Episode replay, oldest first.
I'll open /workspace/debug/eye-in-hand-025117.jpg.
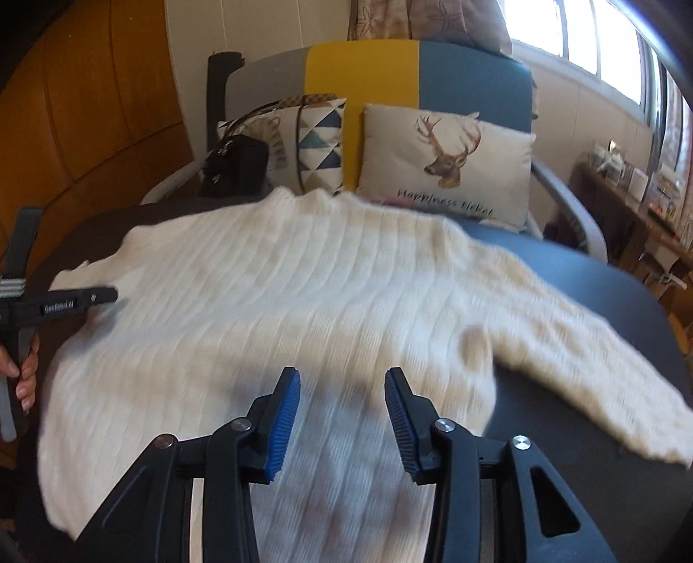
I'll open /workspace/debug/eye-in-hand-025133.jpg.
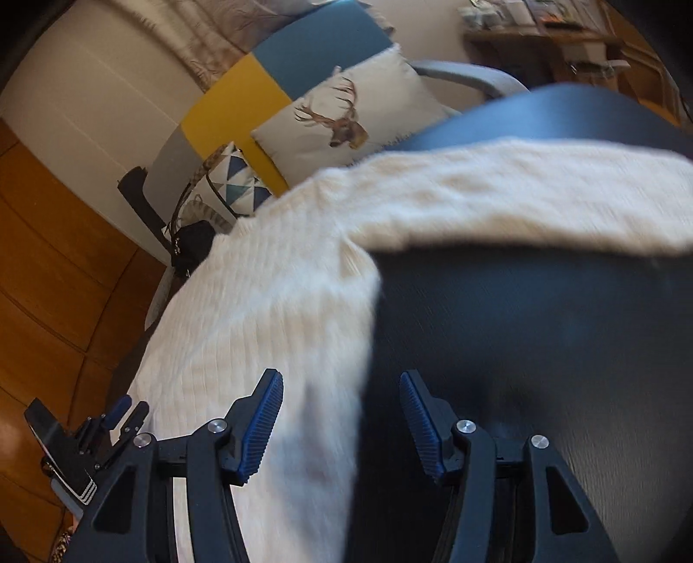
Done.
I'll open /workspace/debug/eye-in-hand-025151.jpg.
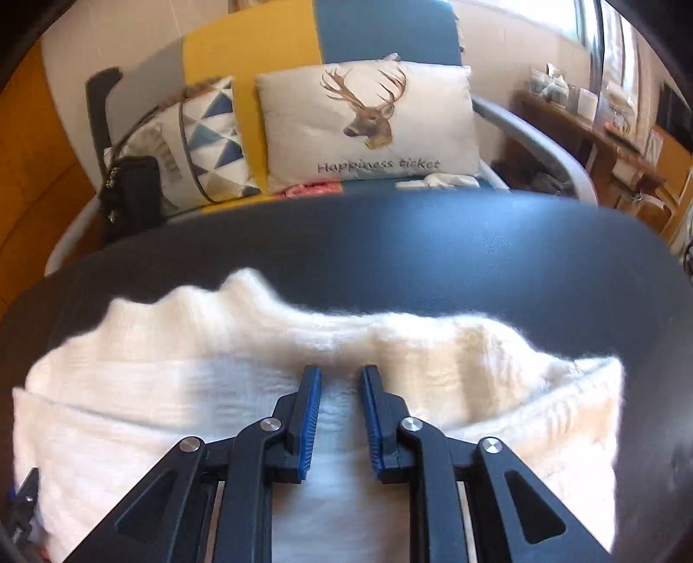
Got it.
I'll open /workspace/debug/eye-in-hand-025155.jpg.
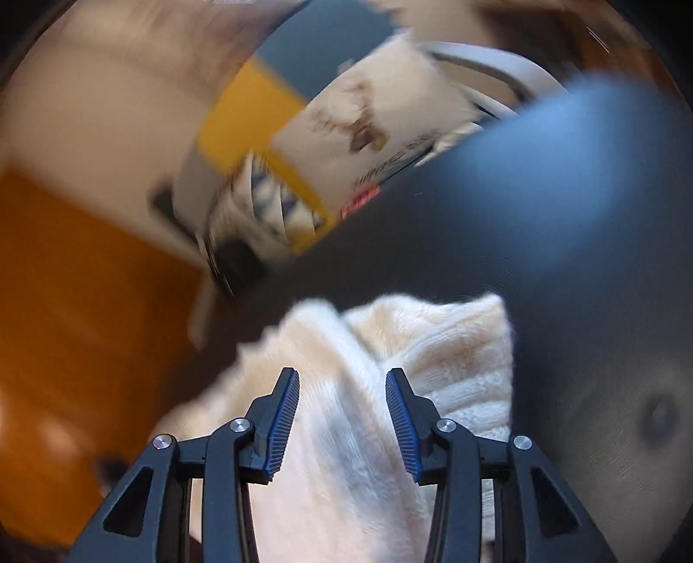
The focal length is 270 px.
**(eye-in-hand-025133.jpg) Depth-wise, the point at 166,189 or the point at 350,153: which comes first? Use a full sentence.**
Weighing the point at 166,189 against the point at 350,153 for camera distance, the nearer is the point at 350,153.

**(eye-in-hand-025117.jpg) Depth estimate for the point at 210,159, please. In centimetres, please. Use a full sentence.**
The depth of the point at 210,159 is 75.2 centimetres.

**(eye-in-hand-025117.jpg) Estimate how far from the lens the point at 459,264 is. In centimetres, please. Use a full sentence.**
The camera sees the point at 459,264 at a depth of 23.8 centimetres.

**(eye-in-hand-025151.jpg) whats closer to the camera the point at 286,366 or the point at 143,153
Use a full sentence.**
Checking the point at 286,366 against the point at 143,153, the one with less depth is the point at 286,366.

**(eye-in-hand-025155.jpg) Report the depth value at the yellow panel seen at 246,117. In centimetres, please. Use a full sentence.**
The z-distance from the camera to the yellow panel seen at 246,117 is 65.3 centimetres.

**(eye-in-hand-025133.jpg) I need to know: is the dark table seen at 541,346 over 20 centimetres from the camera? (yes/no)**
No.

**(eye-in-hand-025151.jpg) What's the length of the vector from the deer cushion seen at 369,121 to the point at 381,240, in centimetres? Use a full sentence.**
In the real scene, the deer cushion seen at 369,121 and the point at 381,240 are separated by 44.3 centimetres, point to point.

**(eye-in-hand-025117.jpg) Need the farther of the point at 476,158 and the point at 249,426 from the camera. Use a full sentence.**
As for the point at 476,158 and the point at 249,426, the farther away is the point at 476,158.

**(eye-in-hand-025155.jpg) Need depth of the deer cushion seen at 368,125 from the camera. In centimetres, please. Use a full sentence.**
The distance between the lens and the deer cushion seen at 368,125 is 52.7 centimetres.

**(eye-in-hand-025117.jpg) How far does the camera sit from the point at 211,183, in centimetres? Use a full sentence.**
The distance from the camera to the point at 211,183 is 75.5 centimetres.

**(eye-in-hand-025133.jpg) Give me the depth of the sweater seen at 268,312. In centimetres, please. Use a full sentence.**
Looking through the camera, the sweater seen at 268,312 is about 21.7 centimetres away.

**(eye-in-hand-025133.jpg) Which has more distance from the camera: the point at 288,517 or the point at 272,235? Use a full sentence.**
Depth comparison of the point at 272,235 and the point at 288,517: the farther is the point at 272,235.

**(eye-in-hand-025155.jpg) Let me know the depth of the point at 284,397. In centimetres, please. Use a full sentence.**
The point at 284,397 appears at a camera distance of 9.1 centimetres.

